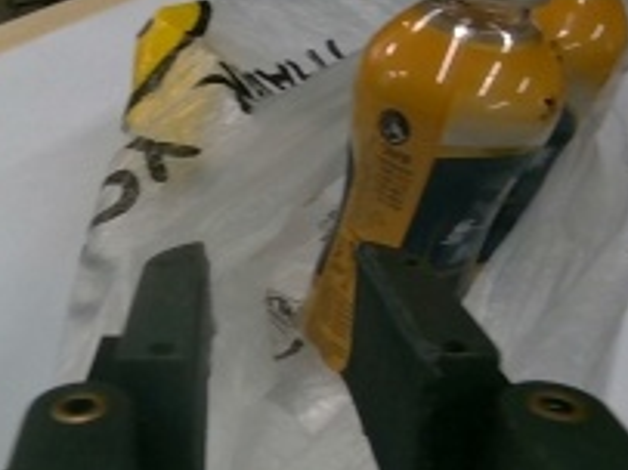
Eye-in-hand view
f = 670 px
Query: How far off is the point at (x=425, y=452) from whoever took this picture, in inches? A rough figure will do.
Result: I'd say 3 in.
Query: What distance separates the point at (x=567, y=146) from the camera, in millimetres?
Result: The point at (x=567, y=146) sits about 266 mm away.
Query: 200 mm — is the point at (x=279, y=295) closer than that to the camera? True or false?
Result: false
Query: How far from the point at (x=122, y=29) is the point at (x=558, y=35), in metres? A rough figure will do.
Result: approx 0.34 m
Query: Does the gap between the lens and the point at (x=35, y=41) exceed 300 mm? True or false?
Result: true
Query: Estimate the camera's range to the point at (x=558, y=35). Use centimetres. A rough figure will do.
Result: Looks like 23 cm.
